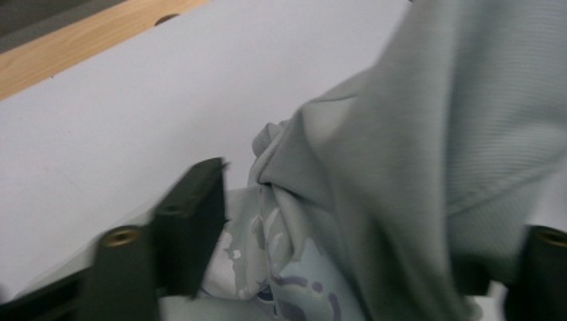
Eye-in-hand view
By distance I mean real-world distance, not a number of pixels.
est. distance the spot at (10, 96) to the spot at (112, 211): 17.0 centimetres
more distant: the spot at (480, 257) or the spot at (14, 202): the spot at (14, 202)
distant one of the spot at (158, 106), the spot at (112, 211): the spot at (158, 106)
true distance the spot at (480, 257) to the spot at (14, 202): 30.5 centimetres
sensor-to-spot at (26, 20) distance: 120.1 centimetres
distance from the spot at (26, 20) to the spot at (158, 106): 142.6 centimetres
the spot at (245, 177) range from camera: 24.7 centimetres
